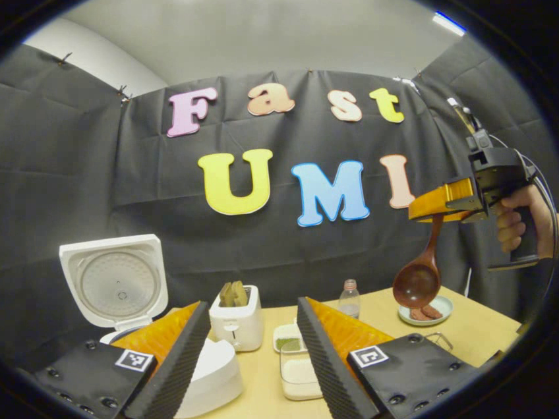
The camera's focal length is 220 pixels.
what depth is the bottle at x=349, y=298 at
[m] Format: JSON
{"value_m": 0.501}
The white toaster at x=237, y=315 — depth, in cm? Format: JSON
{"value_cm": 49.9}
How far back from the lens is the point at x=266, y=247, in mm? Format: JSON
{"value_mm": 935}
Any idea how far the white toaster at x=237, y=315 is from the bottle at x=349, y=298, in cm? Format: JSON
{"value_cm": 30.8}
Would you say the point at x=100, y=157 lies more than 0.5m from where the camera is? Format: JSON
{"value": true}
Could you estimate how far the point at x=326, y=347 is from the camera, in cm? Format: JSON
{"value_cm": 8.0}
